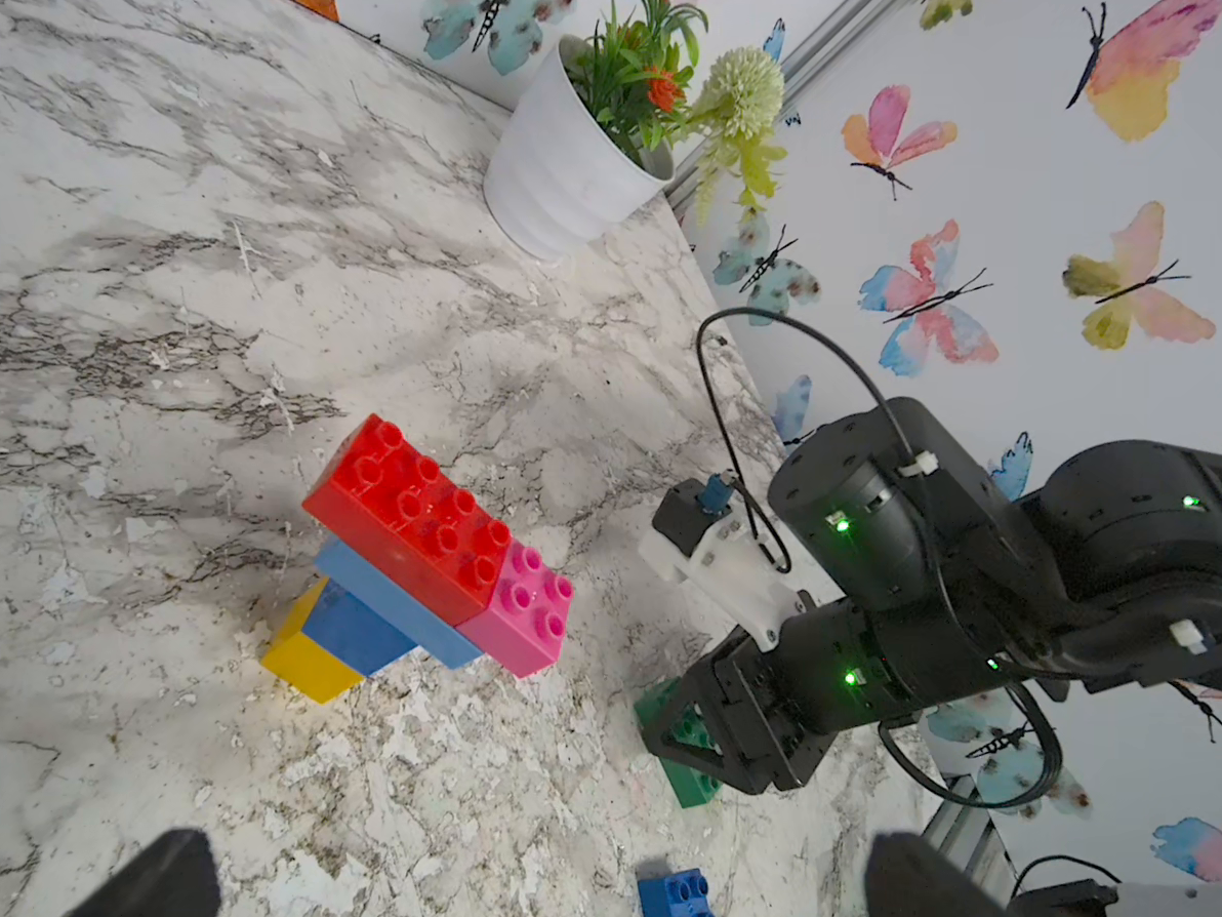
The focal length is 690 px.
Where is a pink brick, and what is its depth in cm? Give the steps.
Position in the image: (522, 624)
Edge pixels: (496, 660), (553, 571)
Apparent size = √((553 − 496)² + (660 − 571)²) = 106 px
True size ≈ 3.5 cm
Distance from the camera = focal length × true size / apparent size = 690 × 3.5 / 106 = 22.8 cm
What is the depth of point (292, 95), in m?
0.46
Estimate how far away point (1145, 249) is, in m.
0.63
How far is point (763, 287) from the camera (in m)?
0.86
